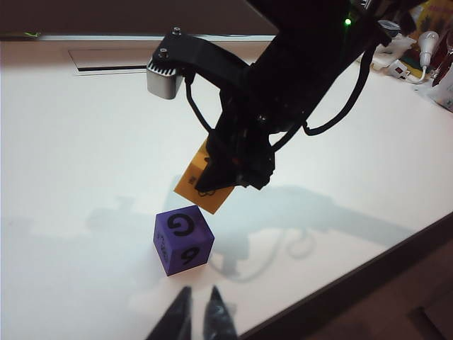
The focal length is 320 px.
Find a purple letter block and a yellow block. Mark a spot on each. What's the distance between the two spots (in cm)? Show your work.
Purple letter block: pixel (182, 235), depth ~ 34.3 cm
Yellow block: pixel (209, 201), depth ~ 33.5 cm
Difference in the image plane ~ 4.7 cm
Depth difference = 34.3 - 33.5 = 0.8 cm
Total distance = sqrt(difference in the image plane**2 + depth difference**2) = sqrt(4.7**2 + 0.8**2) = 4.8 cm
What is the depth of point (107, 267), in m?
0.35
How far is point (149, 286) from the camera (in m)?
0.35
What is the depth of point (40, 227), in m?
0.37
